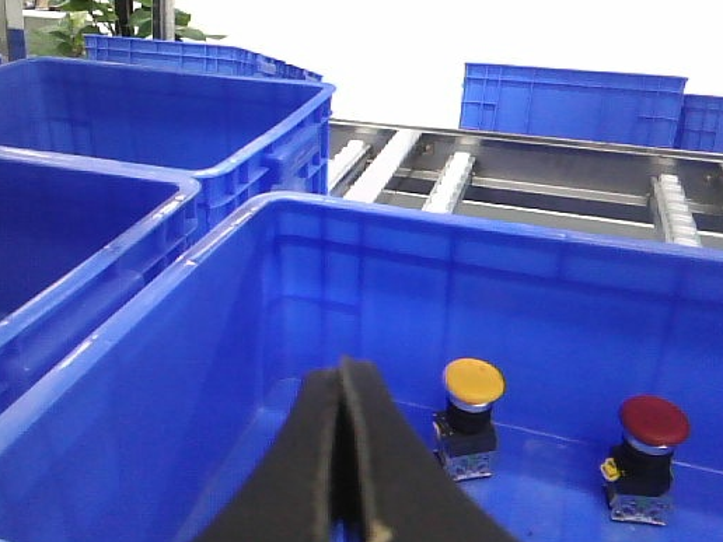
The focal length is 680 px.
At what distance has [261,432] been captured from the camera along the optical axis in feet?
1.579

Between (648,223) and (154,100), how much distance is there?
26.24 inches

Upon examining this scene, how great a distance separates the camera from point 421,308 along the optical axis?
18.32 inches

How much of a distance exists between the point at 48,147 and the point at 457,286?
0.658 meters

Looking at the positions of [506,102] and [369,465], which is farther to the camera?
[506,102]

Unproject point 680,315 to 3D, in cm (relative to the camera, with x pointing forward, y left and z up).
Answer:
(41.5, -18.7, -2.6)

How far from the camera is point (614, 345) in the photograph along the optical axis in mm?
437

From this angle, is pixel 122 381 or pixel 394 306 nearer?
pixel 122 381

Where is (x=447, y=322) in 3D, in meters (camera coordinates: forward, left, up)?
(0.464, -0.058, -0.034)

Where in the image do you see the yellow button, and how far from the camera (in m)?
(472,387), 0.414 m

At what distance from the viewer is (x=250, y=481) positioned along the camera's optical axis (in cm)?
8.2

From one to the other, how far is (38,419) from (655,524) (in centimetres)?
34.7

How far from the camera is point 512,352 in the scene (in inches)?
18.13

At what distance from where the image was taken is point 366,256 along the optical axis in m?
0.459

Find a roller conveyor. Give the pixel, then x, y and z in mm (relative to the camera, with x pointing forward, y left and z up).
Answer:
[542, 182], at (980, -257, 126)

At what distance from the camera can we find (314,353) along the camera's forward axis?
1.677ft

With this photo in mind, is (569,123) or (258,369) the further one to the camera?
(569,123)

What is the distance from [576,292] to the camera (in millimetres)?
426

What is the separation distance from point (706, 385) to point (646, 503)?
80mm
